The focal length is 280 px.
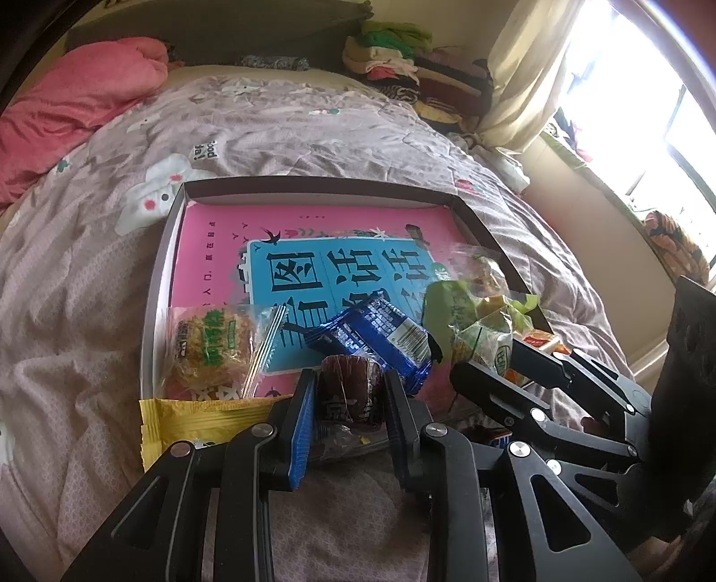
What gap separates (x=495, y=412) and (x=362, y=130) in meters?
0.565

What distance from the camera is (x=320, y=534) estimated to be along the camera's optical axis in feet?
0.349

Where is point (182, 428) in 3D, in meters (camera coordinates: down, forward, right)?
(0.052, 0.093, -0.072)

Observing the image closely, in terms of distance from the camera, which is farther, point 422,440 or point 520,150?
point 520,150

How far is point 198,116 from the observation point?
0.351 metres

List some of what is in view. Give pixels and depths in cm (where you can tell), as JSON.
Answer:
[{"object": "blue packet", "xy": [381, 334], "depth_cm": 16.0}, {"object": "clear-wrapped pastry", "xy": [210, 347]}, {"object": "shallow box", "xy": [313, 188], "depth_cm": 24.6}, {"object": "dark brown wrapped snack", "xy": [349, 390], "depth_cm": 10.8}, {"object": "yellow packet", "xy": [197, 417], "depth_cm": 9.9}]

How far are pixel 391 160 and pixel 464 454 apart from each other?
44.9 cm

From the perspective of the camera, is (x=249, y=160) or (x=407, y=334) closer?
(x=407, y=334)

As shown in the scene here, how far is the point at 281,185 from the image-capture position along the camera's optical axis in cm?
23.3

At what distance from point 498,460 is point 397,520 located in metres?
0.095

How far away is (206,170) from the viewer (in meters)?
0.259

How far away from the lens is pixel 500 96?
1136 mm

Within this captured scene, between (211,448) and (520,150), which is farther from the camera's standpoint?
(520,150)

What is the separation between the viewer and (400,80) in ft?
3.740

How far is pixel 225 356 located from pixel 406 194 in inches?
9.71

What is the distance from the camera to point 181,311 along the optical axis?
139mm

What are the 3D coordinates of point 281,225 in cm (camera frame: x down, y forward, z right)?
(-7.0, 22.8, -6.2)

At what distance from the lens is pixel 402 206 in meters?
0.287
